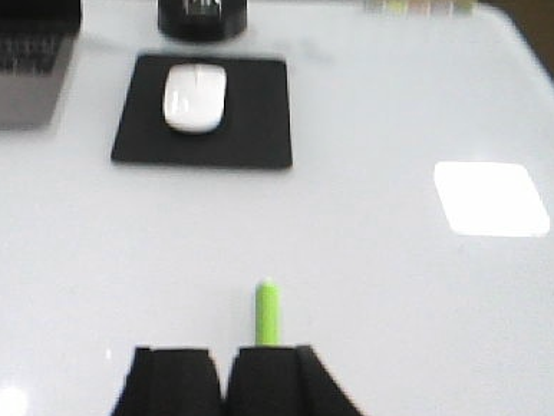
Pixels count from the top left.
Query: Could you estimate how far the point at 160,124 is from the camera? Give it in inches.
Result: Approx. 26.2 in.
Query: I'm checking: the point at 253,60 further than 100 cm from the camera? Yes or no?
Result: No.
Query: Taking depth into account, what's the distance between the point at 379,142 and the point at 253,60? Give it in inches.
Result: Approx. 7.2 in.
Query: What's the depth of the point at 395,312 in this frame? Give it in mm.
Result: Approx. 520 mm.
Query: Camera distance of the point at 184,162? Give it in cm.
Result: Approx. 62.4 cm.
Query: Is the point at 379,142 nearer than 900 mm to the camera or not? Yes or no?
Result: Yes.
